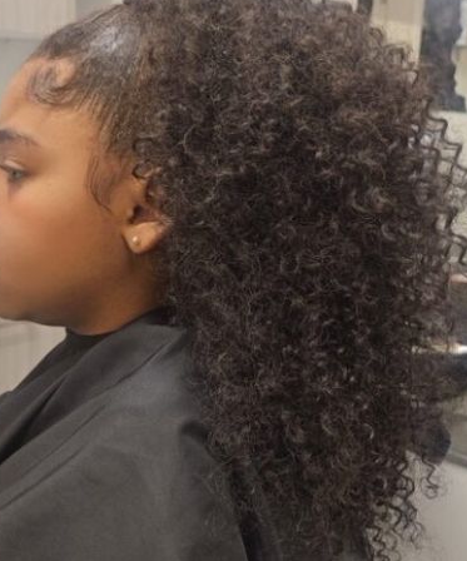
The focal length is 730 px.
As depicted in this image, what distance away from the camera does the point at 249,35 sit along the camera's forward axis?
60cm

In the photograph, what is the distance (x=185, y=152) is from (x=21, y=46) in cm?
195

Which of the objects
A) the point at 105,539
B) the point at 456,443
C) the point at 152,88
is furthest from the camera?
the point at 456,443

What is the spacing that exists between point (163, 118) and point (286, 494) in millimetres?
337

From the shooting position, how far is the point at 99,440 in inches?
22.6

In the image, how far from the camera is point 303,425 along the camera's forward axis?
2.04ft

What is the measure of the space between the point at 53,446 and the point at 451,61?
1303mm

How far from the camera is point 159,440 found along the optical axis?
0.57 metres

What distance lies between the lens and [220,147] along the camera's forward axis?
0.60 m

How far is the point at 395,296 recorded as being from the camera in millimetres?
618

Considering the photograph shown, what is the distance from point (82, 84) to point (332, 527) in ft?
1.47

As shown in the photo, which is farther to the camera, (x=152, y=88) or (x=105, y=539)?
(x=152, y=88)

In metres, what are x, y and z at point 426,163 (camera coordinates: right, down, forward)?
(0.17, -0.10, 0.63)

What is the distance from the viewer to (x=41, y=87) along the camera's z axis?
65 centimetres

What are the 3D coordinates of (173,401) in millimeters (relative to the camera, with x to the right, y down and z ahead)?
(-50, 100, 603)

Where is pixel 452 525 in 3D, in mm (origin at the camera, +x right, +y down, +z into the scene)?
(444, 496, 1460)

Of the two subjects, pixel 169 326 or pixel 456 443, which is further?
pixel 456 443

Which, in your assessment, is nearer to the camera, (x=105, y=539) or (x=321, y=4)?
(x=105, y=539)

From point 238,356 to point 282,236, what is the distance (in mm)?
109

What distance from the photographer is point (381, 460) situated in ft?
2.20

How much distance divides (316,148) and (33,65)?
280mm

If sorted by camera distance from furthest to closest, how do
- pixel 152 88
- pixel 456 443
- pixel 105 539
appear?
pixel 456 443, pixel 152 88, pixel 105 539

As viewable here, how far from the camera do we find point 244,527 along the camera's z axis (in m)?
0.60
